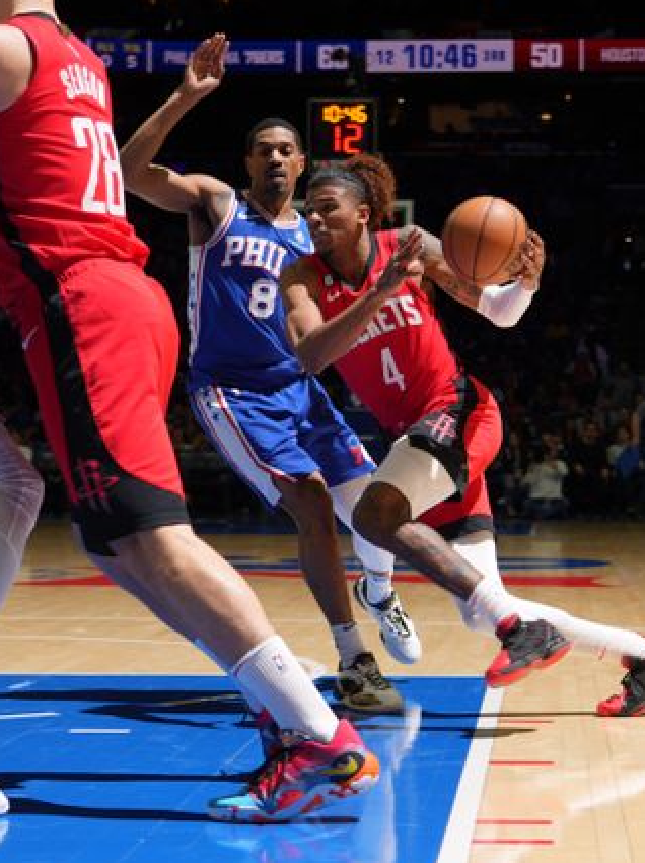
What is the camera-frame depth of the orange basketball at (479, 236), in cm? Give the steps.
Edges: (483, 195), (482, 288)
True span across the line of sight ~ 29.3 cm
Apparent span = sqrt((483 - 482)**2 + (288 - 195)**2) = 93 px
Focal length ~ 1690 px
Depth = focal length * true span / apparent span = 1690 * 29.3 / 93 = 532.4 cm
